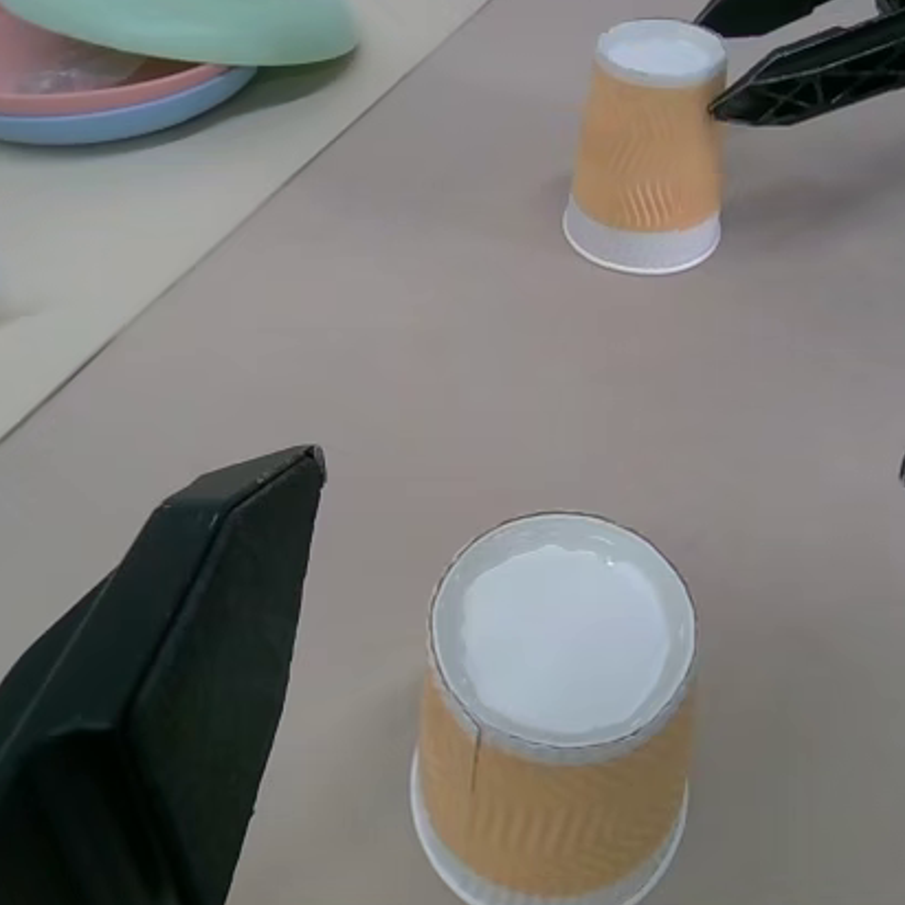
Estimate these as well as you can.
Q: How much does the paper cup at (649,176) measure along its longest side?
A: 10.3 cm.
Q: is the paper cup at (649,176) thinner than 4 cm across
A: No.
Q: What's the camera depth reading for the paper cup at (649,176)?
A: 35.7 cm.
